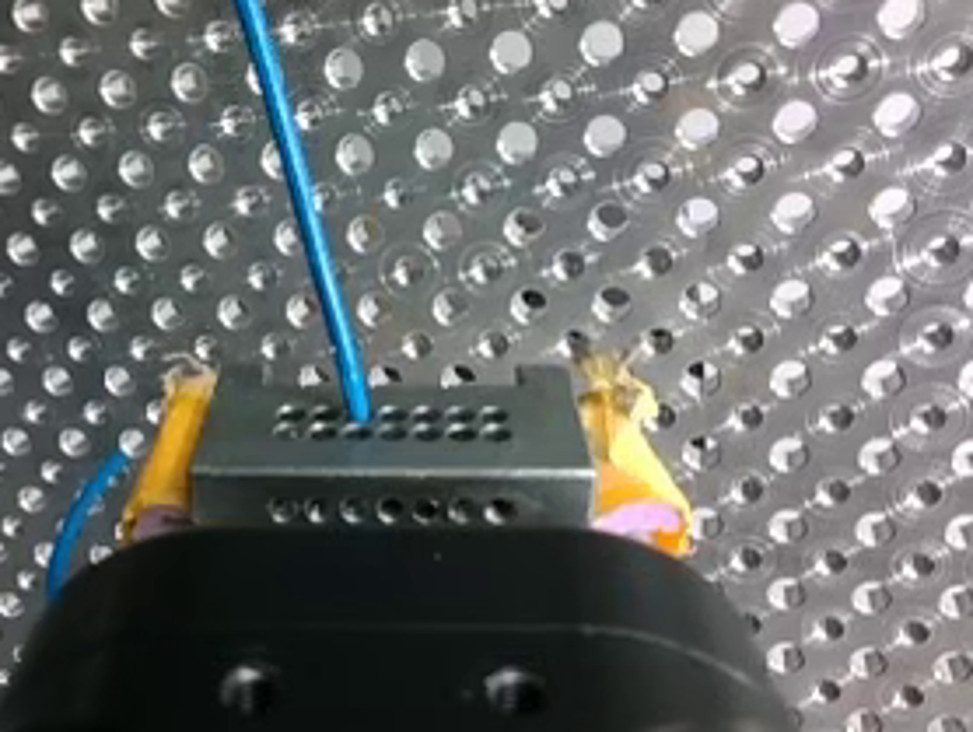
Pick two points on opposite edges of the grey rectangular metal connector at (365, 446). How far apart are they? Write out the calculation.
True size ~ 4.0 cm
Edges: (201, 446), (586, 446)
Apparent size = 586 - 201 = 385 px
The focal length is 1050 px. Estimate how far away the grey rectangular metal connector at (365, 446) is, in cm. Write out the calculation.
Depth = focal length * true size / apparent size = 1050 * 4.0 / 385 = 10.9 cm
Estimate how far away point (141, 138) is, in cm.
29.4
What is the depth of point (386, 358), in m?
0.30
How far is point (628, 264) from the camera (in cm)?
27.2
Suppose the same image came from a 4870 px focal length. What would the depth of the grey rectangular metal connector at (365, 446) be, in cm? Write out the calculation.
Depth = focal length * true size / apparent size = 4870 * 4.0 / 385 = 50.6 cm
